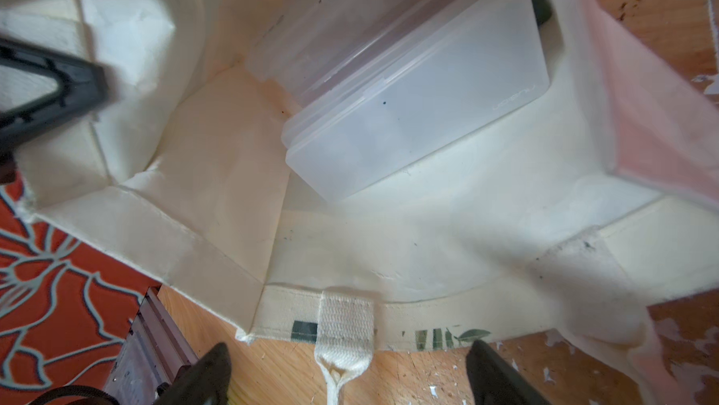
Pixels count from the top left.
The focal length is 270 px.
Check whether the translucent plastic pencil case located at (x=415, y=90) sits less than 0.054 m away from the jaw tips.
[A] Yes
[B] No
[B]
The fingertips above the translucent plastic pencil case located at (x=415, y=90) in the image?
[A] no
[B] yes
[A]
